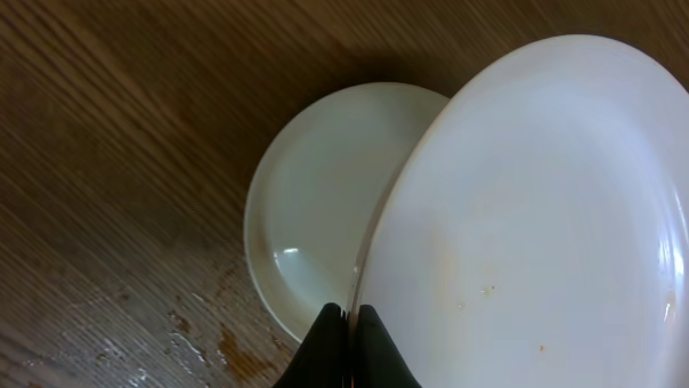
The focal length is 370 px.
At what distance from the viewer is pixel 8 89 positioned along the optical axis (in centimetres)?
21.5

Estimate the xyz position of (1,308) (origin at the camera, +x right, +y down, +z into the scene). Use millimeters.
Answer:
(-207, 69, 225)

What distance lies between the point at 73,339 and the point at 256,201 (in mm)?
143

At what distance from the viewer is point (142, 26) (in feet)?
0.739

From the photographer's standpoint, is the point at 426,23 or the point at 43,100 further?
the point at 426,23

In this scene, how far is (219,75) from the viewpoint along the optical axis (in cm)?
23.7

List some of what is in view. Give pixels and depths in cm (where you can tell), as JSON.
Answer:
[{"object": "table", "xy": [130, 132], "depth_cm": 22.9}, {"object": "held white plate", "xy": [542, 223]}]

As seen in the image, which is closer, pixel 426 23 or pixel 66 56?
pixel 66 56

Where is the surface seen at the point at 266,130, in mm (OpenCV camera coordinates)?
(-51, -42, 245)

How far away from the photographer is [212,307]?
24.8 centimetres

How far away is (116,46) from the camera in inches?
8.81

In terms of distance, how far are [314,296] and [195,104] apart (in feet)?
0.489

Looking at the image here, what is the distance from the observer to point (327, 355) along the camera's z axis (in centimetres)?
6.8

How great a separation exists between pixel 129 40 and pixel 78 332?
18.5 centimetres

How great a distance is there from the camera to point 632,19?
0.292 m

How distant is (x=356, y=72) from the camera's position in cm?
25.3

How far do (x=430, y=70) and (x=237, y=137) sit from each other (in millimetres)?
143
